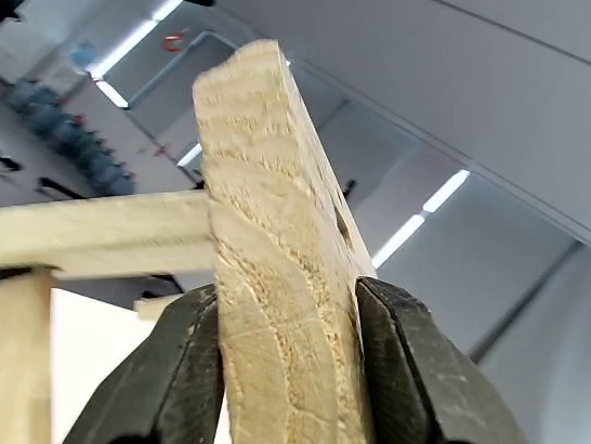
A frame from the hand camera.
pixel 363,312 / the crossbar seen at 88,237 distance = 125 mm.
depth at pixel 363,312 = 80 mm.
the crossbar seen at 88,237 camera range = 145 mm.
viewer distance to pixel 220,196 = 87 mm.
